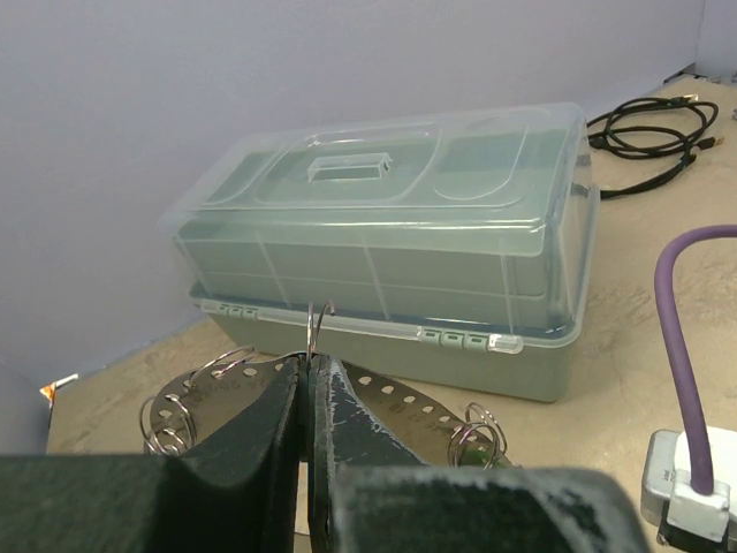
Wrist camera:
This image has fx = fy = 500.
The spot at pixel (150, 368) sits 67.6 cm from the camera.
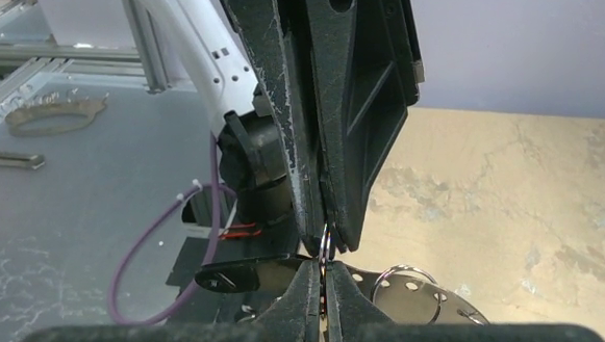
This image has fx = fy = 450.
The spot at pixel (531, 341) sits 3.2 cm from the camera.
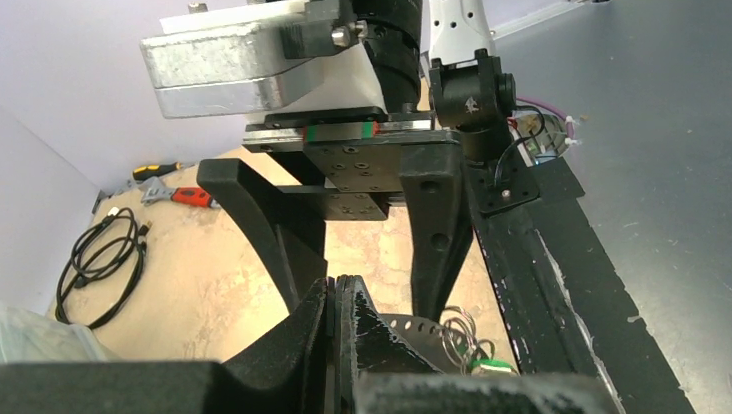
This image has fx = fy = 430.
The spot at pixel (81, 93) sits 77.1 cm from the camera.
